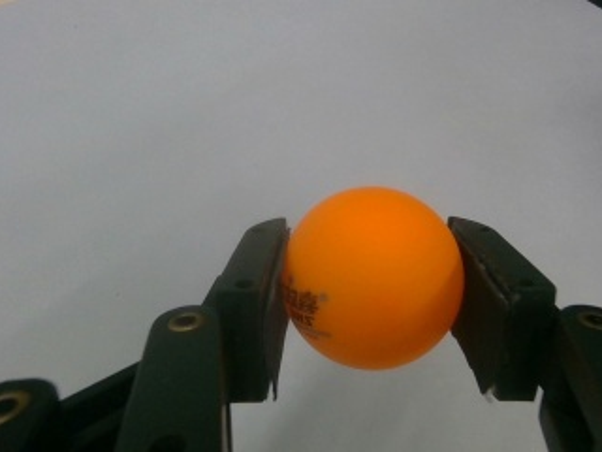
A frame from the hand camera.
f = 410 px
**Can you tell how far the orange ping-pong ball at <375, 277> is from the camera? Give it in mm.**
Looks like 61 mm.

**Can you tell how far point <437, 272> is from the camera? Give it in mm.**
Looks like 65 mm.

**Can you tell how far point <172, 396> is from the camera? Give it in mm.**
Looks like 53 mm.

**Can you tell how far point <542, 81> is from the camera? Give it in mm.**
Looks like 302 mm.

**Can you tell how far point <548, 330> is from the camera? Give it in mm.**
Looks like 66 mm.

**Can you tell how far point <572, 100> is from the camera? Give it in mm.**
Looks like 296 mm.

